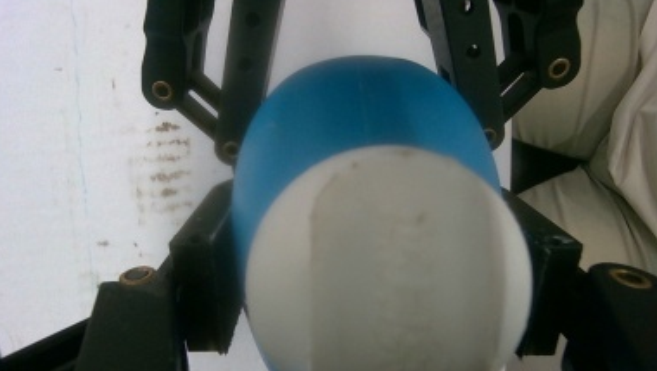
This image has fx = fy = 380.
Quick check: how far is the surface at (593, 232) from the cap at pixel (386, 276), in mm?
428 millimeters
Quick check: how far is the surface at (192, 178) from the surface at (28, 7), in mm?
162 millimeters
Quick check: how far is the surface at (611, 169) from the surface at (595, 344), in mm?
390 millimeters
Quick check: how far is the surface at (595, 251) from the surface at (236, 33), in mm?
429 millimeters
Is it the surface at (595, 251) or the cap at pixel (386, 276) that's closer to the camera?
The cap at pixel (386, 276)
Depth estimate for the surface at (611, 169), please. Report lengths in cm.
37.6 centimeters
